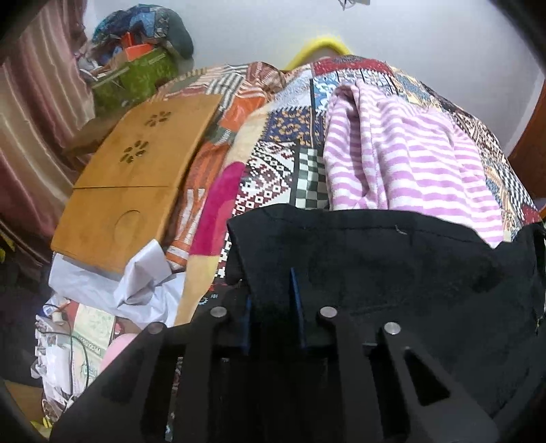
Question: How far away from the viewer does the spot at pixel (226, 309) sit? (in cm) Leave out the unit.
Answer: 8.0

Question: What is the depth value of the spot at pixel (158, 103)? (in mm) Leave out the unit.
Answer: 517

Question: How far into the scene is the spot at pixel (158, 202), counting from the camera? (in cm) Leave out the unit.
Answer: 31.3

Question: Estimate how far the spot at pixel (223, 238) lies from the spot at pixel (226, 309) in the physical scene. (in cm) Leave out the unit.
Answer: 15.0

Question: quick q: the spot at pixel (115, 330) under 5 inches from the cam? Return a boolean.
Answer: false

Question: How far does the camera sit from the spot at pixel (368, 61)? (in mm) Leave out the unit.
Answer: 453

